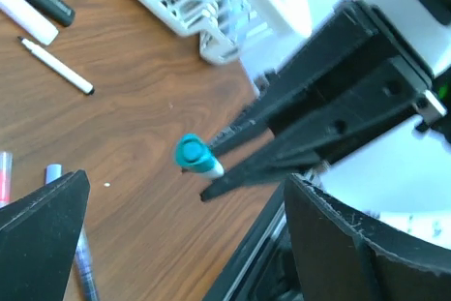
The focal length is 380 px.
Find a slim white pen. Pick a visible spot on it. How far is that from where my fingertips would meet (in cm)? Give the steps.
Where the fingertips would meet: at (184, 183), depth ≈ 14.8 cm
Slim white pen: at (39, 52), depth ≈ 35.7 cm
Forward = object depth - fingertip depth = 35.7 - 14.8 = 20.9 cm
Right of the fingertips ≈ -15.0 cm
Down from the fingertips ≈ -8.9 cm
Distance = √(forward² + right² + down²) = √(20.9² + (-15.0)² + (-8.9)²) = 27.2 cm
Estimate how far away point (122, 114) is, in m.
0.423
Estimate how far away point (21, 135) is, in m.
0.316
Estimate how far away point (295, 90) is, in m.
0.205
